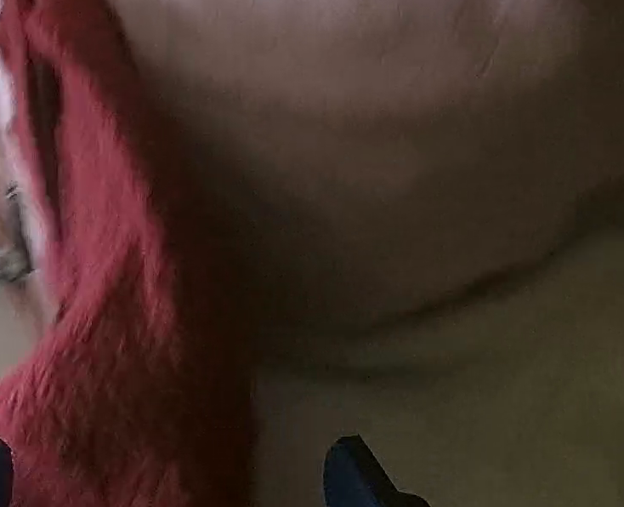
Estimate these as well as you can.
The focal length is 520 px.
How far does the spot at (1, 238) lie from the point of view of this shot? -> 44.8 in
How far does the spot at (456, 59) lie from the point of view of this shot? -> 3.2 in
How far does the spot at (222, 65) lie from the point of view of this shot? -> 4.8 in
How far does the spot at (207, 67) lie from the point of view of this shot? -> 5.0 in
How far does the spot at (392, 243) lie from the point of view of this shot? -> 4.4 in
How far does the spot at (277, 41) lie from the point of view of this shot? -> 4.2 in
